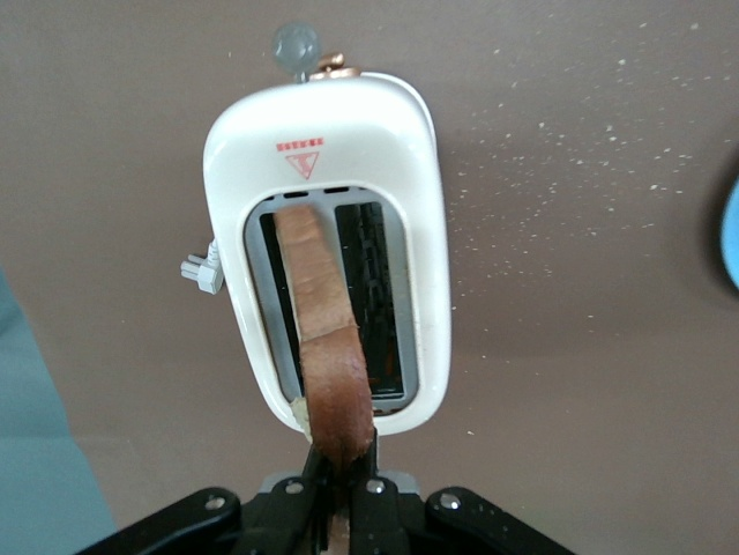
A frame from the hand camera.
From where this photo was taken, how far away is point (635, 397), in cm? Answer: Point (635, 397) sits about 46.1 centimetres away.
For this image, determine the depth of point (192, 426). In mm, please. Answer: Approximately 522 millimetres.
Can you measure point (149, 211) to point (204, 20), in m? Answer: I get 0.172 metres.
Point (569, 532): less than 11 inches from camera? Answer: No.
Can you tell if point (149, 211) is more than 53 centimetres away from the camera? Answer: No.
